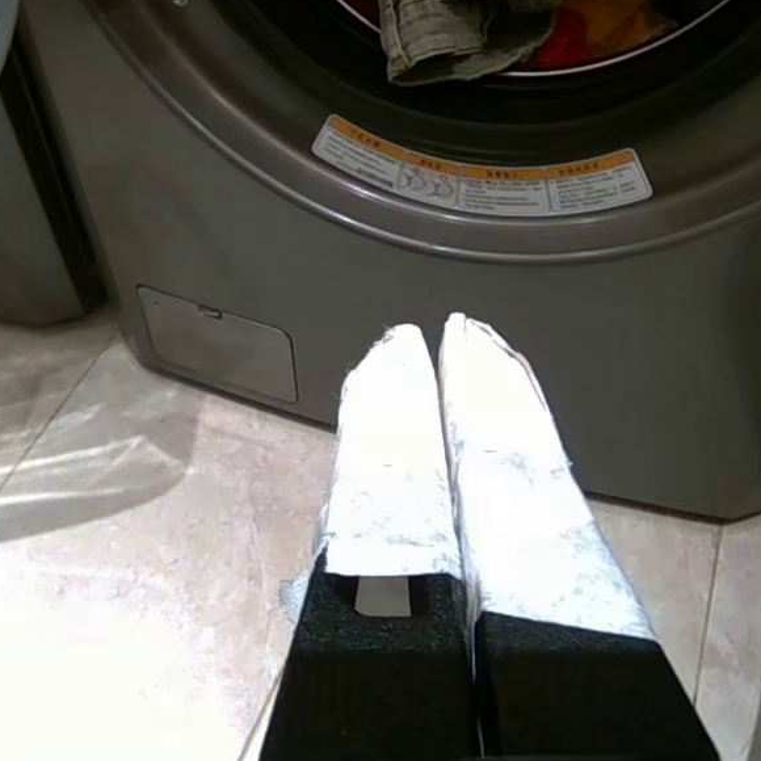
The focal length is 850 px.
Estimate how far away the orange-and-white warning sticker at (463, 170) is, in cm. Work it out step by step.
True size ~ 23.8 cm
Opposite edges: (316, 154), (651, 192)
Apparent size = sqrt((651 - 316)**2 + (192 - 154)**2) = 337 px
Distance = focal length * true size / apparent size = 850 * 23.8 / 337 = 60.0 cm
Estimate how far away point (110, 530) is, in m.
0.799
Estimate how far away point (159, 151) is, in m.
0.649
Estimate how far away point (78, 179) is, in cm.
71.8
